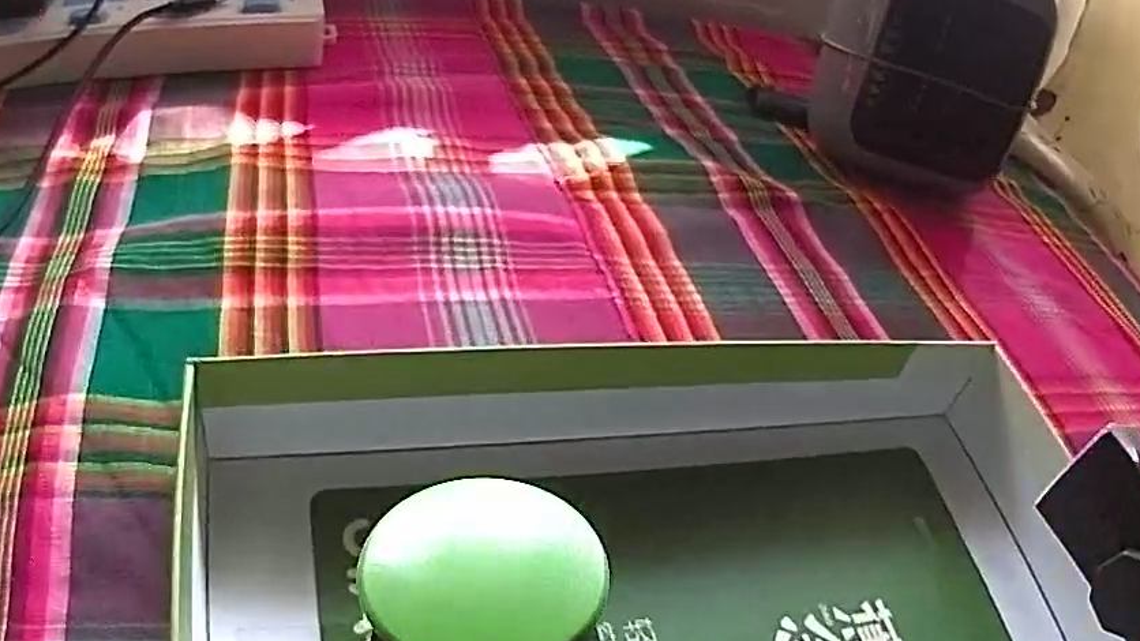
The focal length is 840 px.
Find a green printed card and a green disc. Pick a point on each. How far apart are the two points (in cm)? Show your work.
Green printed card: at (813, 611), depth ≈ 20.1 cm
Green disc: at (479, 574), depth ≈ 10.9 cm
Gap in the image plane ≈ 9.3 cm
Depth gap = 20.1 − 10.9 = 9.2 cm
Distance = √(gap in the image plane² + depth gap²) = √(9.3² + 9.2²) = 13.1 cm
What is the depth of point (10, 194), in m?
0.276
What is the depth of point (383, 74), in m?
0.371
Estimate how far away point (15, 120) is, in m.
0.311
